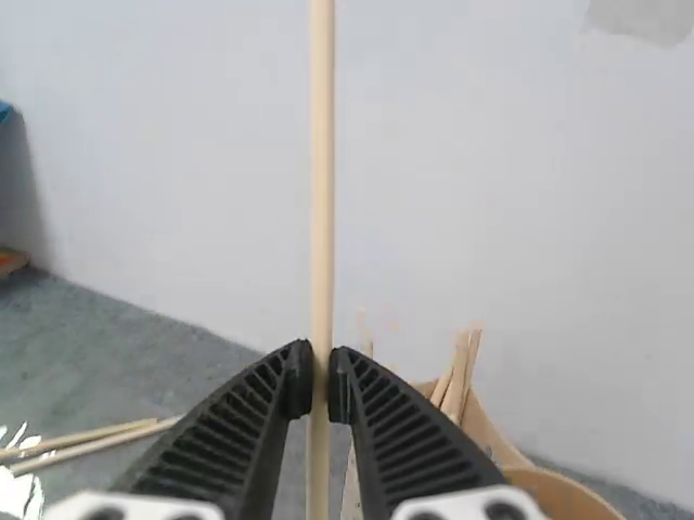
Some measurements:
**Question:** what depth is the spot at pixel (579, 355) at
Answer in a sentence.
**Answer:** The depth of the spot at pixel (579, 355) is 38.4 cm.

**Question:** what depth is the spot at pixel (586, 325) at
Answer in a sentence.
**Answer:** The depth of the spot at pixel (586, 325) is 36.9 cm.

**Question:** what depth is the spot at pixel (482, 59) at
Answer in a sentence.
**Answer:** The depth of the spot at pixel (482, 59) is 30.6 cm.

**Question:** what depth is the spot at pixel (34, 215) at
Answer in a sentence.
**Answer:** The depth of the spot at pixel (34, 215) is 52.9 cm.

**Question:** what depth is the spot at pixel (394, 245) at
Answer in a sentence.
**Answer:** The depth of the spot at pixel (394, 245) is 39.4 cm.

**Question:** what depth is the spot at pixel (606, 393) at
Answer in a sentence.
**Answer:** The depth of the spot at pixel (606, 393) is 39.1 cm.

